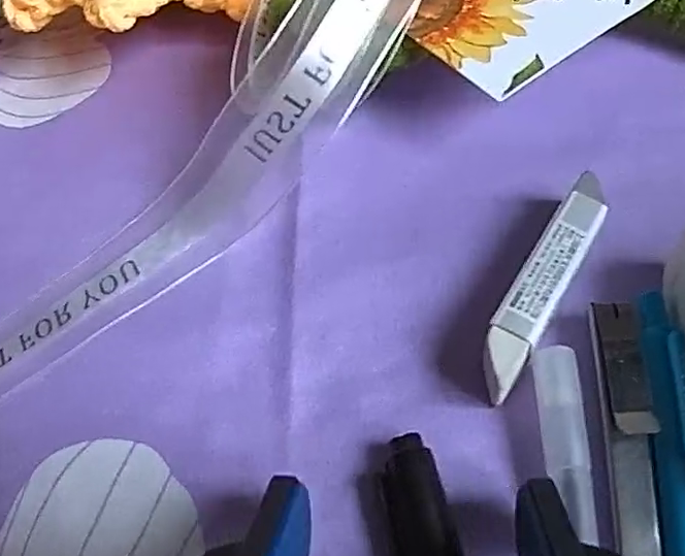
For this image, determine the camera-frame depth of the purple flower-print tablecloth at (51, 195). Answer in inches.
7.9 inches or so.

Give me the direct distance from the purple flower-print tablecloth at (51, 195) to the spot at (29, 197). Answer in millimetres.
Close to 10 millimetres.

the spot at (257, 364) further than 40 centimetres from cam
no

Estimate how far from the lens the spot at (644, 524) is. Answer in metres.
Estimated at 0.110 metres.

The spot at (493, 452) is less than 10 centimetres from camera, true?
no

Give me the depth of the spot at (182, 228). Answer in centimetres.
Estimated at 17.8 centimetres.

